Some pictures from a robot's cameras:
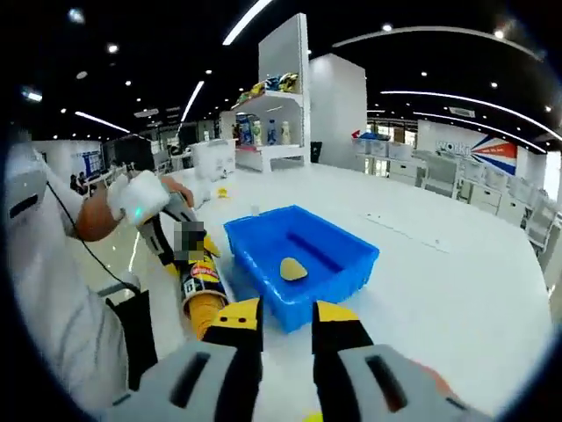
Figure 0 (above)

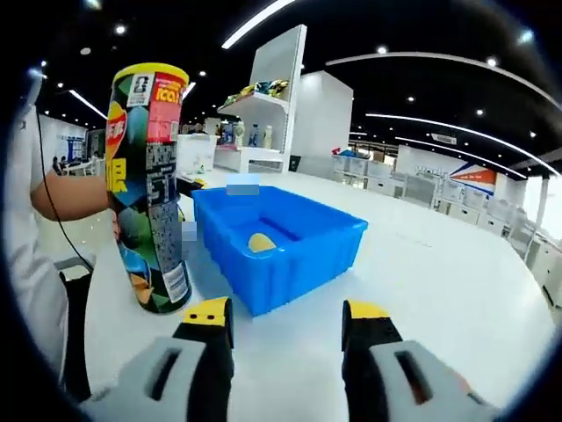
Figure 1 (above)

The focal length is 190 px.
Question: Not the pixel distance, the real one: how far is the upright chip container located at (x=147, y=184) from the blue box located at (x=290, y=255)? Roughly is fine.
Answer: 116 mm

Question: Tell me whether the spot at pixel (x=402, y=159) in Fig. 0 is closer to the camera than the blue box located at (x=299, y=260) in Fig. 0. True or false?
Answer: False

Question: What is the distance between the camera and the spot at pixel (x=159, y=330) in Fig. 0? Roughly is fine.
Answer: 175 mm

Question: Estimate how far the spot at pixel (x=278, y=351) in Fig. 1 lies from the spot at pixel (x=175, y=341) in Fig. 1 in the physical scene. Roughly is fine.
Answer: 99 mm

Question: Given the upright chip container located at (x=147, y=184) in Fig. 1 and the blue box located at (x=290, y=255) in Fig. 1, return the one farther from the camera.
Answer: The blue box

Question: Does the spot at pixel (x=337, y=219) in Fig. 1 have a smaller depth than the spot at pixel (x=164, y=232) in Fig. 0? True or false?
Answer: True

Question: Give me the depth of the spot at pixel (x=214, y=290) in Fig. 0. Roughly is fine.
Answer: 197 mm

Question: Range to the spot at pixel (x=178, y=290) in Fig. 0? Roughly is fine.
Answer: 257 mm

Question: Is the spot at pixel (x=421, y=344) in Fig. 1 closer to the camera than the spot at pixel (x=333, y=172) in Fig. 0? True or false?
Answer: True

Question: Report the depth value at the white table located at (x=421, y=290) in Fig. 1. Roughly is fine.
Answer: 195 mm

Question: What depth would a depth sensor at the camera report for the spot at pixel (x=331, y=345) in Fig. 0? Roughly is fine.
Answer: 63 mm

